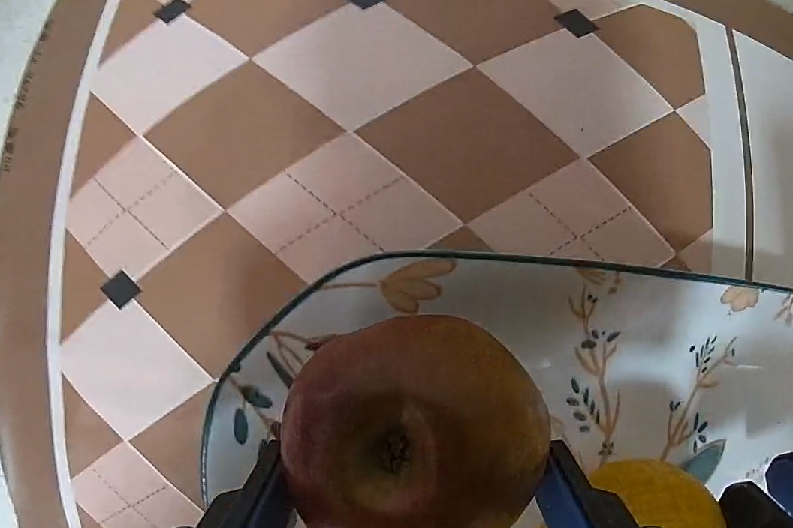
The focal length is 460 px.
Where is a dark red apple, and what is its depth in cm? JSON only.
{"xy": [414, 444], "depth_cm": 8.7}
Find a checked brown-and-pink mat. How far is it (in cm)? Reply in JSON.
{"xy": [381, 118], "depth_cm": 14.7}
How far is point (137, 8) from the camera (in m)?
0.139
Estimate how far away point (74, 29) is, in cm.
13.8
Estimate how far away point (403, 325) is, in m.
0.102
